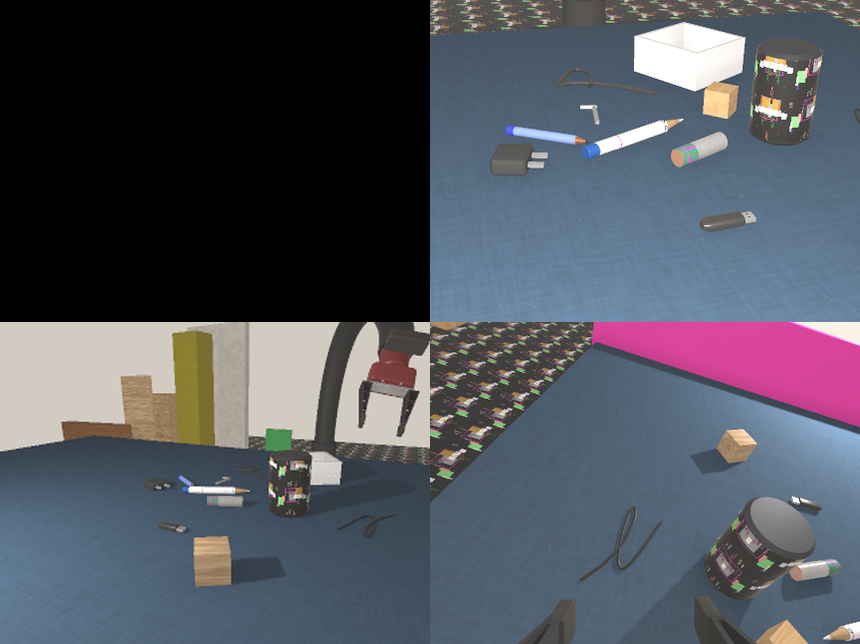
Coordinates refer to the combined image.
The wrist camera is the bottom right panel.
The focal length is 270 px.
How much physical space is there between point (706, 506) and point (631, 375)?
411 millimetres

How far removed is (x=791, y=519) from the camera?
0.271 m

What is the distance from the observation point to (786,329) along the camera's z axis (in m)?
0.650

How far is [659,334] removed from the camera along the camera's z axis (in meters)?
0.707

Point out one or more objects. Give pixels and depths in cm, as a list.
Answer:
- cube [784,641]: 26.2 cm
- plug [806,504]: 45.7 cm
- marker [852,631]: 30.8 cm
- battery [816,569]: 35.0 cm
- block [736,445]: 48.0 cm
- can [758,548]: 25.0 cm

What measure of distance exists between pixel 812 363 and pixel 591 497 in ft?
2.230

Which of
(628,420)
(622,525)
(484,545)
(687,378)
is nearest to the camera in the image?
(484,545)

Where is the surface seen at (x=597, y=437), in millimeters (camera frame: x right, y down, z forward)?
(-82, -79, 462)

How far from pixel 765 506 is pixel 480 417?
4.839 feet

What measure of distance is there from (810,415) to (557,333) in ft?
7.335

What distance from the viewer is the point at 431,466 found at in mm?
1077

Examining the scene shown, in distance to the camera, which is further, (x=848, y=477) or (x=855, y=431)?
(x=855, y=431)

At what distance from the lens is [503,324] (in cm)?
213.6

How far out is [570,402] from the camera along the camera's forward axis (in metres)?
0.515

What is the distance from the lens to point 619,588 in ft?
0.961

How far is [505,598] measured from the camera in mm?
260

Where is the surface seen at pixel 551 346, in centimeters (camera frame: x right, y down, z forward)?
(-72.4, -106.4, 208.2)
